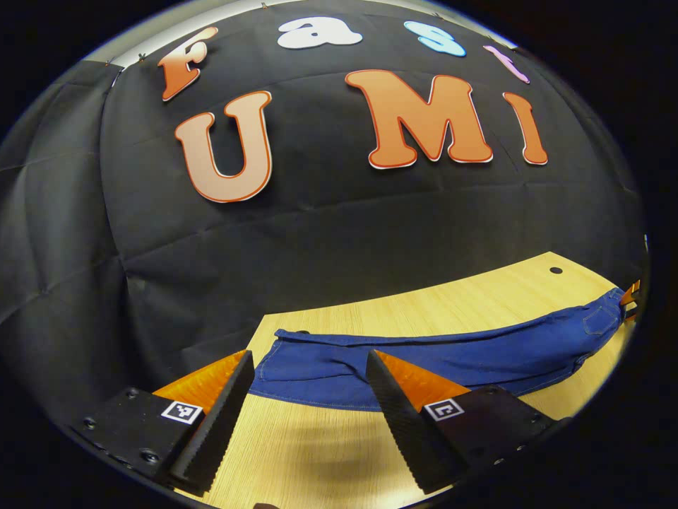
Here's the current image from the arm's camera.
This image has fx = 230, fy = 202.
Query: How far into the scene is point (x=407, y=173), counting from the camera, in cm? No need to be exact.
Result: The depth is 50 centimeters.
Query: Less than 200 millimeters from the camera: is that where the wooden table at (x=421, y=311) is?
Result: No
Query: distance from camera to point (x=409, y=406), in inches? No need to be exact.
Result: About 3 inches.
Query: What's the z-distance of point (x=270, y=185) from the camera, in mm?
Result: The camera is 514 millimeters from point (x=270, y=185).
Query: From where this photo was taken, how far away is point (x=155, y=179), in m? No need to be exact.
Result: I'd say 0.46 meters.
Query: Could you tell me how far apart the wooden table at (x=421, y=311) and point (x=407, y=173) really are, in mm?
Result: approx 397 millimeters
